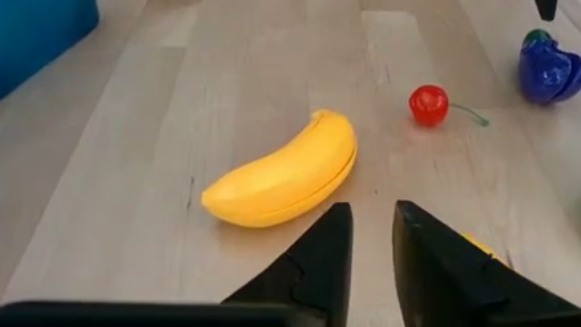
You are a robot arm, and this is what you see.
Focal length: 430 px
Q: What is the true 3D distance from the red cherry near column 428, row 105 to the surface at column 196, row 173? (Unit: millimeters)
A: 145
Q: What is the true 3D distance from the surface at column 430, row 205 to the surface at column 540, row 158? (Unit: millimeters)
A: 84
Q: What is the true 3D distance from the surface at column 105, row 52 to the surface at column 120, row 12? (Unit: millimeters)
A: 59
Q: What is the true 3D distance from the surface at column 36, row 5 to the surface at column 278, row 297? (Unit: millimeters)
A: 314
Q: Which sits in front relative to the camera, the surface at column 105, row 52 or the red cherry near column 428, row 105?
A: red cherry near column 428, row 105
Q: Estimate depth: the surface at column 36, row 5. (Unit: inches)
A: 11.7
